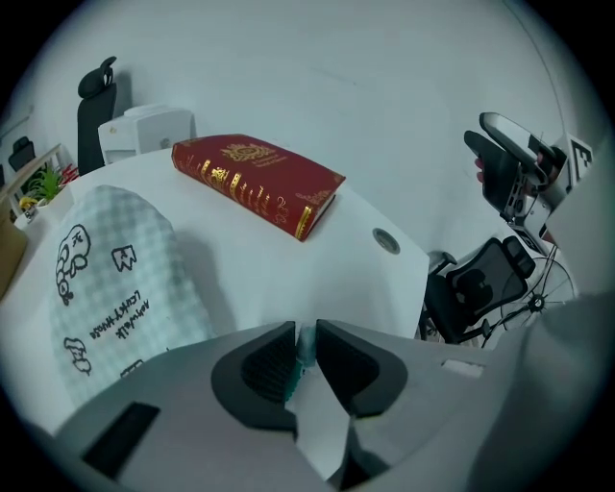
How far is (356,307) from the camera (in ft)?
0.467

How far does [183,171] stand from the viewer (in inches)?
7.55

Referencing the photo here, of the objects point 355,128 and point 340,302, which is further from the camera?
point 355,128

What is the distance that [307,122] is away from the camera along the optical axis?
449 mm

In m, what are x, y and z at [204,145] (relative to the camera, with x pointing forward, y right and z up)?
(0.192, -0.178, 0.178)

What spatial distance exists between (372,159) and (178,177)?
1.999ft

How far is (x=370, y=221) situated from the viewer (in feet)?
0.937

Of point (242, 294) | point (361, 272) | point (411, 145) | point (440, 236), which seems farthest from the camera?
point (440, 236)

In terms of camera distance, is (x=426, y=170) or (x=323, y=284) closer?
(x=323, y=284)

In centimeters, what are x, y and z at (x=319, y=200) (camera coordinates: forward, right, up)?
(17.4, 1.6, 5.8)

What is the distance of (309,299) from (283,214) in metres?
0.100

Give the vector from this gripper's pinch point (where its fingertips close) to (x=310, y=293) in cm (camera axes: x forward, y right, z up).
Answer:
(2.8, -0.4, 0.8)

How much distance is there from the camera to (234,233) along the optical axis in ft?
0.509

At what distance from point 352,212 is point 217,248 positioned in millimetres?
242

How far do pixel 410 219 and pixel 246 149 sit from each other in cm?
78.1

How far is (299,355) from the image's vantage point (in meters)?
0.095

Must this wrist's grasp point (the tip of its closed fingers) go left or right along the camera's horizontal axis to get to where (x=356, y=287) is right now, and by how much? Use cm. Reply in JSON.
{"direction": "right", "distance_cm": 4.9}

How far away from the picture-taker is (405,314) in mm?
155

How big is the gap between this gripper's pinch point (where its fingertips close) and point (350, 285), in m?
0.066

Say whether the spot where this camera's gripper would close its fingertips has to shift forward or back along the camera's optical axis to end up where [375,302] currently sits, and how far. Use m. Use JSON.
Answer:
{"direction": "forward", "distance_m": 0.045}

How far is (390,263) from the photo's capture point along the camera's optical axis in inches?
8.37

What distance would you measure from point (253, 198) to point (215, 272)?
0.099m

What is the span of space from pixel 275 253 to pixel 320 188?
0.111m

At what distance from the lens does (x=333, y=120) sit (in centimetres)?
42.3

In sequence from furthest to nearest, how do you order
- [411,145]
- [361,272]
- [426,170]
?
1. [426,170]
2. [411,145]
3. [361,272]

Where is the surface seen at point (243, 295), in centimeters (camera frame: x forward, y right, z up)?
(11.7, -5.4, -4.2)

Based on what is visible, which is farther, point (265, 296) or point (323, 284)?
point (323, 284)
